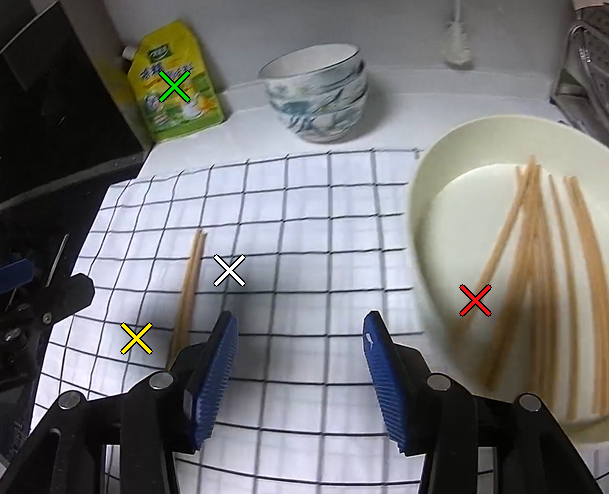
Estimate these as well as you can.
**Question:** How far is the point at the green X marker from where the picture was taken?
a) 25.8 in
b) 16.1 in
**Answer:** b

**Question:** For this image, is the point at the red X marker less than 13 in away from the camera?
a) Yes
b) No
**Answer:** a

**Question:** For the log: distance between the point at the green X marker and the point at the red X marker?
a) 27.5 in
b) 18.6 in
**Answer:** b

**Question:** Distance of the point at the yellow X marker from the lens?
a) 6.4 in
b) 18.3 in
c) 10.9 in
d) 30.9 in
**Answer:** c

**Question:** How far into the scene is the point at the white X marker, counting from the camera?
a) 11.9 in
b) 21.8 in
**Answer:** a

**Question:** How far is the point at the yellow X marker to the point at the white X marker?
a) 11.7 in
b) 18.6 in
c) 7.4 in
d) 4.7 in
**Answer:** d

